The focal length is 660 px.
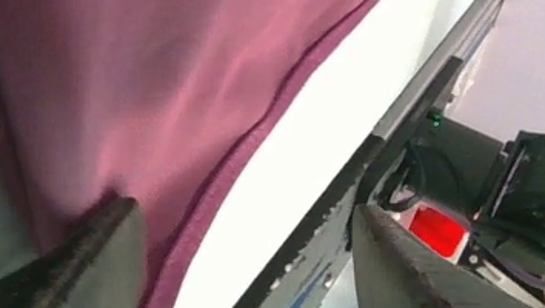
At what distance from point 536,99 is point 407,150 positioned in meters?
0.382

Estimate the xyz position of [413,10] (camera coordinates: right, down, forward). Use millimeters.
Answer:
(73, -75, 346)

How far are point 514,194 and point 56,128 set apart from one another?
400mm

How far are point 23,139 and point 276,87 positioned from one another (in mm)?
100

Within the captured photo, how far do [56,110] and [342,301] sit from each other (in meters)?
0.523

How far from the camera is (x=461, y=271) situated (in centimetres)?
10.2

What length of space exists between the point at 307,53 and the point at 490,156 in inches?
12.18

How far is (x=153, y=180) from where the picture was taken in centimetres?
15.5

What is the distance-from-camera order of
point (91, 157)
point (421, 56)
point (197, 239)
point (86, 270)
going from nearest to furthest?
1. point (86, 270)
2. point (91, 157)
3. point (197, 239)
4. point (421, 56)

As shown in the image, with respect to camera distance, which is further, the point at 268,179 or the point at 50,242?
the point at 268,179

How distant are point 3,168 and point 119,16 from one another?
0.108 ft

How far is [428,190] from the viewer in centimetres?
48.8

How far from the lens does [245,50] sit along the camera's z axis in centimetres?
16.8

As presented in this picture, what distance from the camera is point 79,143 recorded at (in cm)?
11.6

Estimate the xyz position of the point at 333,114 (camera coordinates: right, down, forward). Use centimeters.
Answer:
(2.7, -1.8, 29.5)

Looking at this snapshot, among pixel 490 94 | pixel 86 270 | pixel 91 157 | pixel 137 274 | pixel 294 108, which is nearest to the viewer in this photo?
pixel 86 270

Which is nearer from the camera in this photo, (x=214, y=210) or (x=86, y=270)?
(x=86, y=270)

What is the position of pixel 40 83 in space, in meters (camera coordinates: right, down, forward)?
(-0.036, -0.011, 0.102)

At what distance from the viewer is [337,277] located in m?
0.492

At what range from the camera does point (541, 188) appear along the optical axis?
0.445 metres

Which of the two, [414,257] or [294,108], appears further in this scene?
[294,108]

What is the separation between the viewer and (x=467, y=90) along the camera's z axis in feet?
2.558

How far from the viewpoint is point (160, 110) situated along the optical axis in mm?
141
